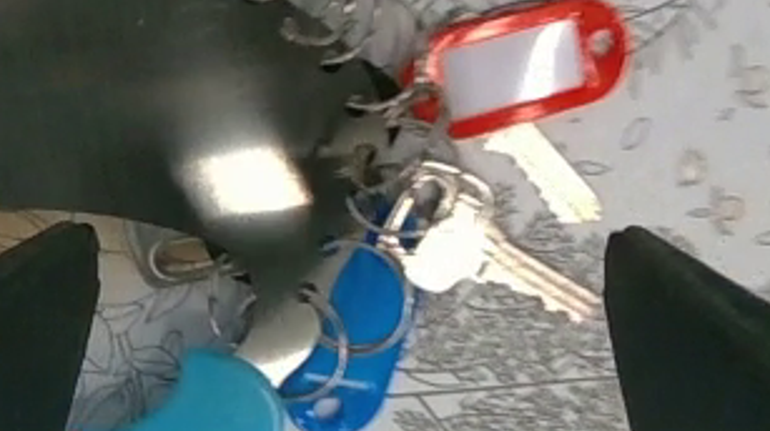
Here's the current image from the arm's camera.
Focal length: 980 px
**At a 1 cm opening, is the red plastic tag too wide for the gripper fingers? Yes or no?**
Yes.

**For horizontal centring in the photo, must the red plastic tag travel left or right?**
Left.

